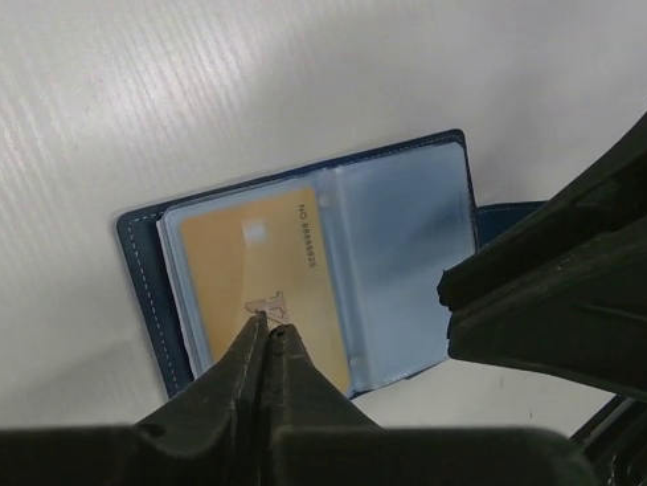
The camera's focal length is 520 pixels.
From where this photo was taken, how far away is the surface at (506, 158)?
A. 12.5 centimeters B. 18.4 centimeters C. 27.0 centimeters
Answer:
C. 27.0 centimeters
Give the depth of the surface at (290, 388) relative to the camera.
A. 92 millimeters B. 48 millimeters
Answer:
A. 92 millimeters
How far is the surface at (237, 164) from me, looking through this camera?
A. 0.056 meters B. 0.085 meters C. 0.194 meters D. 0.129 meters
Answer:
C. 0.194 meters
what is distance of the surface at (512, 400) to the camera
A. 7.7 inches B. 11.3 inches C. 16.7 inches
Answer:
B. 11.3 inches
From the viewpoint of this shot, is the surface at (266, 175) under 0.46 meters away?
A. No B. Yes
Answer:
B. Yes
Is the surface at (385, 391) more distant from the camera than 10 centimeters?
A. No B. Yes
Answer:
B. Yes
